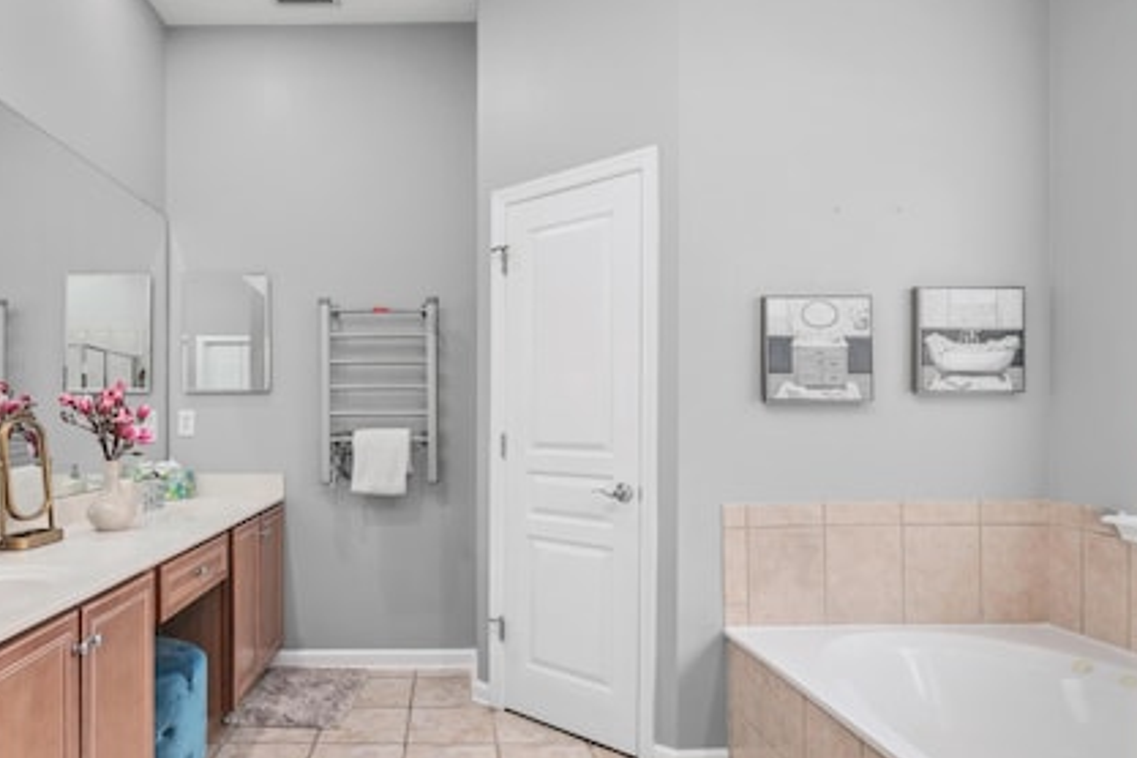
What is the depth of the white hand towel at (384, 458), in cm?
352.5
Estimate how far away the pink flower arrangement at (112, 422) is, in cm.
274.4
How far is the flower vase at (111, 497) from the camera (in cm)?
264.3
